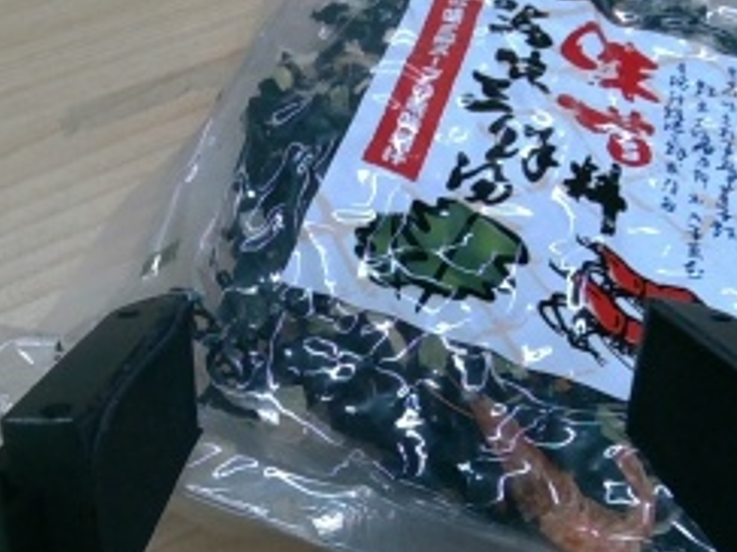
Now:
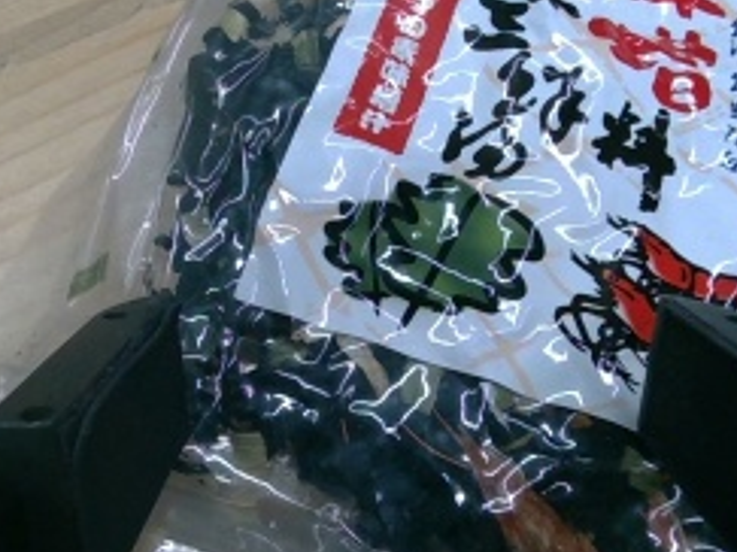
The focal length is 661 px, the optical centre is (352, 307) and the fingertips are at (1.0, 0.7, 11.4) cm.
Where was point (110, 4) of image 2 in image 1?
[164, 85]
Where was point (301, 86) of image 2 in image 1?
[338, 125]
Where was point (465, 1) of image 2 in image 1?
[462, 75]
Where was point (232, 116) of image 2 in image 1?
[283, 143]
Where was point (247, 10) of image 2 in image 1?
[292, 69]
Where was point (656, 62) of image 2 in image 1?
[609, 129]
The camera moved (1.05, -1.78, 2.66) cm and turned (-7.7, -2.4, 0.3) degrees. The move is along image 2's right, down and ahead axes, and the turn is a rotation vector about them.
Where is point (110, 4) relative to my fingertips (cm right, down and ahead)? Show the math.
In image 1: (164, 85)
Lens distortion: small
With the camera's turn undone = (164, 85) rotated by (7.7, 2.4, -0.3) degrees = (182, -15)
Shift in x = 182 − 110 = 72 px
Pixels from centre = 182 − 352 = -170 px
Depth = (focal length × move right − pixels from centre × move ahead) ÷ shift = (661 × 1.05 − (-170) × 2.66) ÷ 72 = (694.05 − (-452.2)) ÷ 72 = 1146.25 ÷ 72 = 15.9 cm
Right of the camera = (x − centre x) × depth ÷ focal length = (110 − 352) × 15.9 ÷ 661 = -5.8 cm
Down from the camera = (y − centre y) × depth ÷ focal length = (4 − 307) × 15.9 ÷ 661 = -7.3 cm
From the fingertips = (right, down, depth) − fingertips = (-5.8, -7.3, 15.9) − (1.0, 0.7, 11.4) = (-6.8, -8.0, 4.5) cm
Is that point where the fingertips would close? no
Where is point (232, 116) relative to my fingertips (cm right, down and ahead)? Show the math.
In image 1: (283, 143)
Lens distortion: small
With the camera's turn undone = (283, 143) rotated by (7.7, 2.4, -0.3) degrees = (307, 46)
Shift in x = 307 − 232 = 75 px
Pixels from centre = 307 − 352 = -45 px
Depth = (focal length × move right − pixels from centre × move ahead) ÷ shift = (661 × 1.05 − (-45) × 2.66) ÷ 75 = (694.05 − (-119.7)) ÷ 75 = 813.75 ÷ 75 = 10.8 cm
Right of the camera = (x − centre x) × depth ÷ focal length = (232 − 352) × 10.8 ÷ 661 = -2.0 cm
Down from the camera = (y − centre y) × depth ÷ focal length = (116 − 307) × 10.8 ÷ 661 = -3.1 cm
From the fingertips = (right, down, depth) − fingertips = (-2.0, -3.1, 10.8) − (1.0, 0.7, 11.4) = (-3.0, -3.8, -0.6) cm
Is that point where the fingertips would close? no
